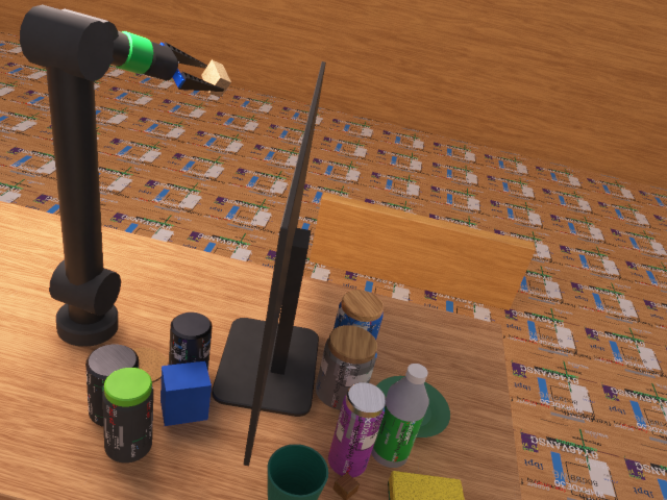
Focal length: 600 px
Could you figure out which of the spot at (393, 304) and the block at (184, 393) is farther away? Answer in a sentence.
Between the block at (184, 393) and the spot at (393, 304), the one that lies farther from the camera is the spot at (393, 304).
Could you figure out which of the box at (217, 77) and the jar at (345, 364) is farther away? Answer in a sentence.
Between the jar at (345, 364) and the box at (217, 77), the one that lies farther from the camera is the box.
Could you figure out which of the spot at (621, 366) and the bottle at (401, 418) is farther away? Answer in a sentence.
Between the bottle at (401, 418) and the spot at (621, 366), the one that lies farther from the camera is the spot at (621, 366).
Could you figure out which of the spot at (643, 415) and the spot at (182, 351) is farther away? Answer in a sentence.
Between the spot at (182, 351) and the spot at (643, 415), the one that lies farther from the camera is the spot at (643, 415).
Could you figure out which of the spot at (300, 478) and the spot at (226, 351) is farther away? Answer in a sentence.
Between the spot at (226, 351) and the spot at (300, 478), the one that lies farther from the camera is the spot at (226, 351).
